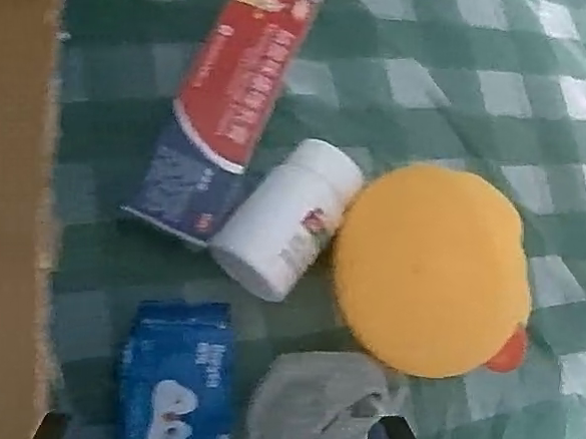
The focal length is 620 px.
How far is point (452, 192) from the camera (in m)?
0.247
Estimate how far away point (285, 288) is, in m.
0.260
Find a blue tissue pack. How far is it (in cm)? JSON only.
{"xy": [176, 409], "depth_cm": 25.7}
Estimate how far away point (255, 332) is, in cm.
27.4
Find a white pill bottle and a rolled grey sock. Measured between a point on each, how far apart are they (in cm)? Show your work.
White pill bottle: at (284, 216), depth ≈ 25.9 cm
Rolled grey sock: at (320, 428), depth ≈ 26.5 cm
Gap across the image ≈ 9.4 cm
Depth gap = 26.5 - 25.9 = 0.6 cm
Straight-line distance = sqrt(gap across the image^2 + depth gap^2) = sqrt(9.4^2 + 0.6^2) = 9.4 cm
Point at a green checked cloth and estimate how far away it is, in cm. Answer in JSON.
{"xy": [526, 113], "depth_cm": 30.2}
